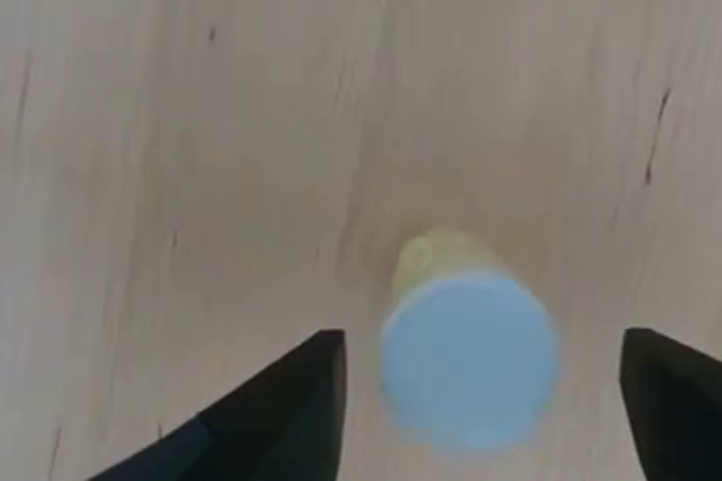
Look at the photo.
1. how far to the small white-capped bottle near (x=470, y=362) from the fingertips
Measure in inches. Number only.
0.7
